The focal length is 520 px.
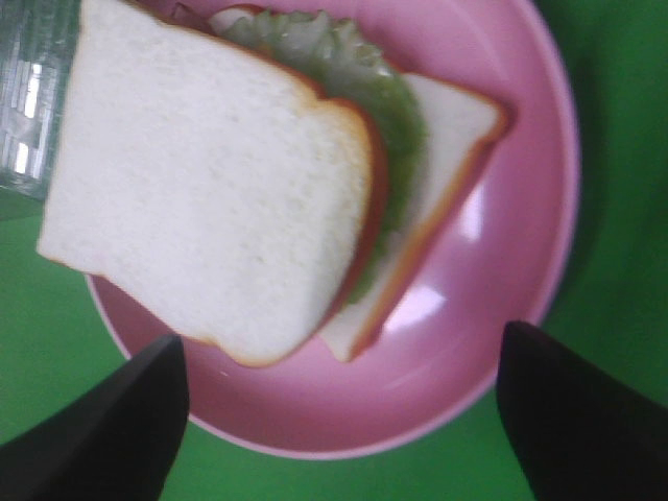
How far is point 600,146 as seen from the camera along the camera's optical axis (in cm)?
17.7

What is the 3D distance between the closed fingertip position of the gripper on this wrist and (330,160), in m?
0.066

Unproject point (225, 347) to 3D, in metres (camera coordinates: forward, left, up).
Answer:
(0.184, 0.038, -0.041)

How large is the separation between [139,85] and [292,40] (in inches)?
2.24

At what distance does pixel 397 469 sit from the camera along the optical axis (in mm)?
218

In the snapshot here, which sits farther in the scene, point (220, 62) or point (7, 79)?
point (7, 79)

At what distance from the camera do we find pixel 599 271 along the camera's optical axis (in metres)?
0.181

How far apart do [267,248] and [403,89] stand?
71 millimetres

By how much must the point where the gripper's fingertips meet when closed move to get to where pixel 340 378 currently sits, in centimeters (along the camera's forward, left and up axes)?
(9.6, -0.3, -2.9)

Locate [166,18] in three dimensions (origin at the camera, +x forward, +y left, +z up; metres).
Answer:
(0.189, 0.060, 0.077)

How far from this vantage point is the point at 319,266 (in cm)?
16.5

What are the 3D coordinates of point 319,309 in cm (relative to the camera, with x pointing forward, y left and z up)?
(17.0, 0.5, -2.5)

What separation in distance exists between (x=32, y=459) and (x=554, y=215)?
0.479 ft

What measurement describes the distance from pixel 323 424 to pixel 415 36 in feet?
0.502

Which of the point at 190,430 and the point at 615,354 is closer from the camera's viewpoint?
the point at 615,354

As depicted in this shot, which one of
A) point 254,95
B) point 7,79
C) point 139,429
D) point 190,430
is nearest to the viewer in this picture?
point 139,429

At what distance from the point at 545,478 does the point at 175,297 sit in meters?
0.134

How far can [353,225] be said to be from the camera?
6.29 inches

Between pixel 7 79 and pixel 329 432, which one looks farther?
pixel 7 79

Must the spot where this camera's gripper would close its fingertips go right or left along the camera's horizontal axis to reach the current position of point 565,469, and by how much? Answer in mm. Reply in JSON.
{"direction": "right", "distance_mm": 40}

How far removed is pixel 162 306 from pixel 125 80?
0.268 ft

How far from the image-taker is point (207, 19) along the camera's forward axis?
212 mm

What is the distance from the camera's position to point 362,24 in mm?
202

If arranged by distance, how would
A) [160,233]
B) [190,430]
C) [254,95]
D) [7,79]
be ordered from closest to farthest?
[254,95]
[160,233]
[190,430]
[7,79]

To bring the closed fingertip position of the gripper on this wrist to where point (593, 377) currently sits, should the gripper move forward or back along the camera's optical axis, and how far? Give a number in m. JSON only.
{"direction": "back", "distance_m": 0.028}

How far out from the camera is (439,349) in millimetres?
196

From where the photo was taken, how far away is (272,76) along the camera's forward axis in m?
0.165
